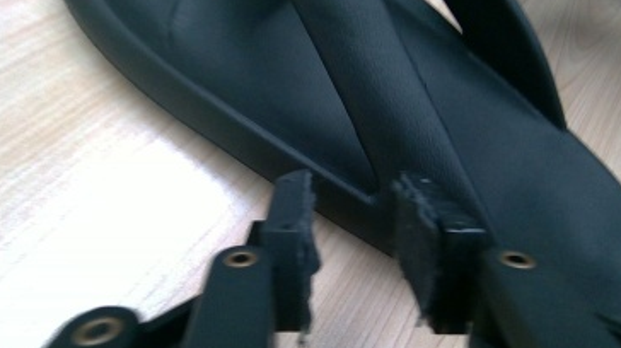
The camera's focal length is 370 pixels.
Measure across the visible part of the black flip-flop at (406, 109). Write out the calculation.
Real span ≈ 22.4 cm
Edge pixels: (71, 10), (605, 168)
Span in the image = √((605 − 71)² + (168 − 10)²) = 557 px
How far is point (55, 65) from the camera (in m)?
0.131
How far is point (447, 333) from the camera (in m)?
0.083
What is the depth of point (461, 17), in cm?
15.1
